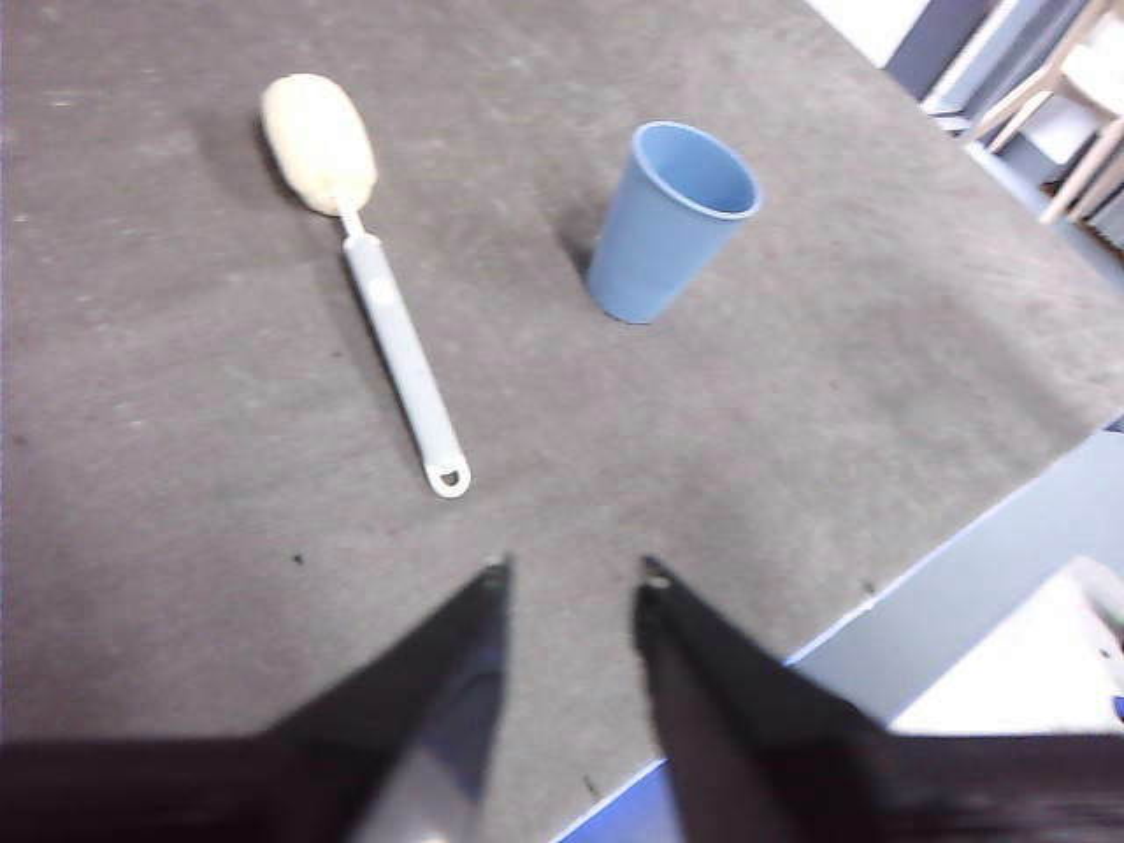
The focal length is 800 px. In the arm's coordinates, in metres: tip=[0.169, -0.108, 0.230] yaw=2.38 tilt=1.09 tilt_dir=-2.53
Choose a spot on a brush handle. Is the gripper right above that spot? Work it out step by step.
Brush handle: at (443, 457)
Where the gripper would land: below the image
Gap right in the image ≈ 0.008 m
Gap up in the image ≈ 0.184 m
Image right, in the arm's axes = (cos(yaw), sin(yaw)) = (cos(2.38), sin(2.38)) = (-0.724, 0.690)
Image up, in the arm's axes = (-sin(yaw), cos(yaw)) = (-0.690, -0.724)
Move = gap right * image right + gap up * image up = 0.008 * (-0.724, 0.690) + 0.184 * (-0.690, -0.724) = (-0.133, -0.128) m
New position = tip + move = (0.169, -0.108) + (-0.133, -0.128) = (0.036, -0.236) m
Distance to move = sqrt((-0.133)^2 + (-0.128)^2) = 0.185 m
Lined up (within 0.02 m)? 0.185 >= 0.02, so no
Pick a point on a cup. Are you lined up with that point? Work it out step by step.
Cup: at (673, 237)
Where the gripper would land: below the image
Gap right in the image ≈ 0.115 m
Gap up in the image ≈ 0.325 m
Image right, in the arm's axes = (cos(yaw), sin(yaw)) = (cos(2.38), sin(2.38)) = (-0.724, 0.690)
Image up, in the arm's axes = (-sin(yaw), cos(yaw)) = (-0.690, -0.724)
Move = gap right * image right + gap up * image up = 0.115 * (-0.724, 0.690) + 0.325 * (-0.690, -0.724) = (-0.308, -0.156) m
New position = tip + move = (0.169, -0.108) + (-0.308, -0.156) = (-0.139, -0.264) m
Distance to move = sqrt((-0.308)^2 + (-0.156)^2) = 0.345 m
Lined up (within 0.02 m)? 0.345 >= 0.02, so no
